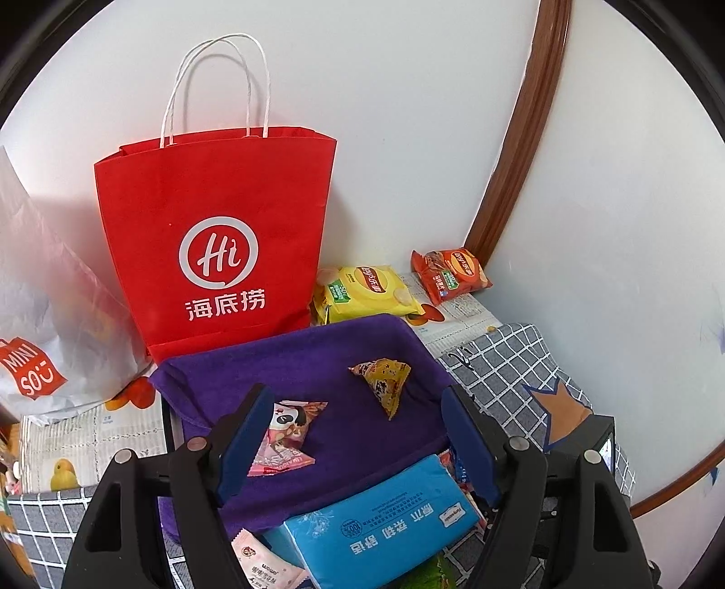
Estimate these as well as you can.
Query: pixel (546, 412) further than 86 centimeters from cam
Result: no
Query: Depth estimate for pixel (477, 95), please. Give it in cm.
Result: Depth: 35.5 centimeters.
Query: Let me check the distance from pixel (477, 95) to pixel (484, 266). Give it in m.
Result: Approximately 0.428 meters.
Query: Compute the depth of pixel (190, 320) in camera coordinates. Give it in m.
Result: Approximately 0.279 meters.
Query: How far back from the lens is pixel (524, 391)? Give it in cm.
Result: That's 38.4 centimeters.
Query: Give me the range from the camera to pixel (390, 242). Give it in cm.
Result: About 52.3 centimeters.
